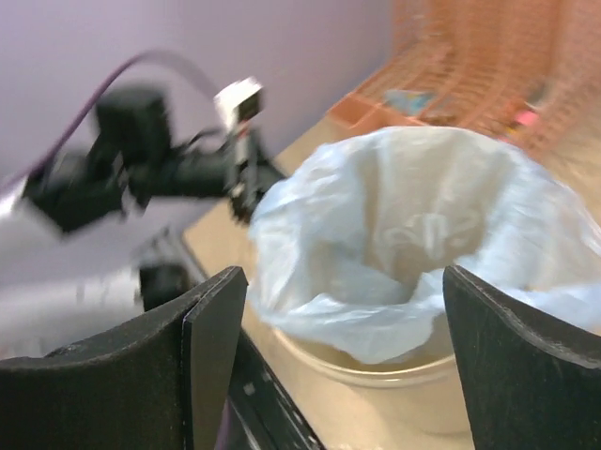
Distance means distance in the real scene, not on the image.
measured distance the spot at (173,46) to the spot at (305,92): 275 millimetres
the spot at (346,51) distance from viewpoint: 869 millimetres
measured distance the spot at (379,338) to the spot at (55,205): 337 millimetres
